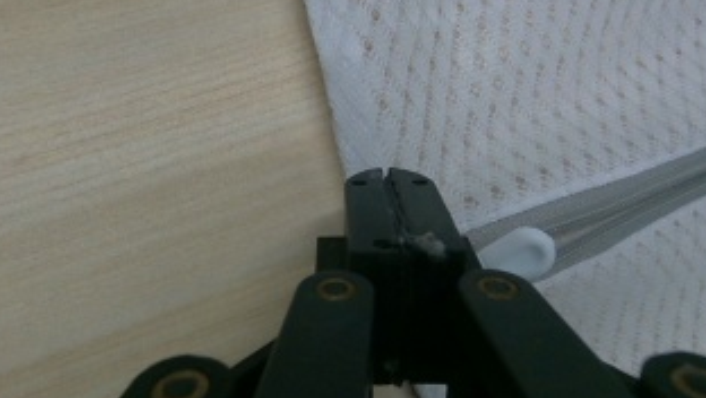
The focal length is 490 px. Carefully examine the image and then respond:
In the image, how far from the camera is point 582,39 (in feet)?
0.478

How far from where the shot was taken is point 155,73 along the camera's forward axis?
122 mm

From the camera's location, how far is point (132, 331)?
0.380 feet

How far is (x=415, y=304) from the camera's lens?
0.078 m

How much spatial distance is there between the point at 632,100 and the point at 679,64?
0.024m

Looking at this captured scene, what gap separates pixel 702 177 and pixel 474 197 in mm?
75

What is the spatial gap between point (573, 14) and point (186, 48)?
0.113 m

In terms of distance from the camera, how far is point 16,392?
0.358 feet

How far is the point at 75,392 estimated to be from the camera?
11.2 cm

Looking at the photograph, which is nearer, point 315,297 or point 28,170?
point 315,297

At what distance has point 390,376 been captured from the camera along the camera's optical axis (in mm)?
79

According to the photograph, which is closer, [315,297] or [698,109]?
[315,297]

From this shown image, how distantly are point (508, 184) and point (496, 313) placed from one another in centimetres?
5.9

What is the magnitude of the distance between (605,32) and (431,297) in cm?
11.6

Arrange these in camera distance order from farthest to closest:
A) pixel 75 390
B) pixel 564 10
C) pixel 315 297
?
pixel 564 10 → pixel 75 390 → pixel 315 297

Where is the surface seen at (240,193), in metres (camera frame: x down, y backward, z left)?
(-0.002, -0.124, 0.028)

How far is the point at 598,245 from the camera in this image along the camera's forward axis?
124 millimetres

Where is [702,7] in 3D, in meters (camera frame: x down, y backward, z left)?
(-0.063, -0.159, -0.115)

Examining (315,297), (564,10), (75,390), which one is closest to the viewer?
(315,297)

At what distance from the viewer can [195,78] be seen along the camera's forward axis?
124 mm

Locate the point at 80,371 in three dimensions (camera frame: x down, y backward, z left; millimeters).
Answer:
(39, -112, 62)

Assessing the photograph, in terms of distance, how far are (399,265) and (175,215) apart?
0.066 metres

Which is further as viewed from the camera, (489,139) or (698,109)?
(698,109)
